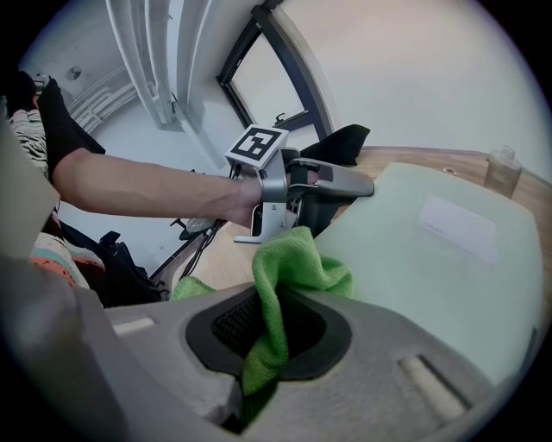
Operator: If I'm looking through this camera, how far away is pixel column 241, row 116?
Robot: about 1.214 meters
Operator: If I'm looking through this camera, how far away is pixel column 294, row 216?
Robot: about 0.147 meters
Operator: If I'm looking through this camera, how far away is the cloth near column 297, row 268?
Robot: about 0.095 meters
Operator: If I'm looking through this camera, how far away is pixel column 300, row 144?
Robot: about 1.021 meters
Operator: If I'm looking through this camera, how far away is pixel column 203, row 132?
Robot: about 1.572 meters
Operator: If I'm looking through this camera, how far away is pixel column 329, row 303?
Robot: about 0.068 meters
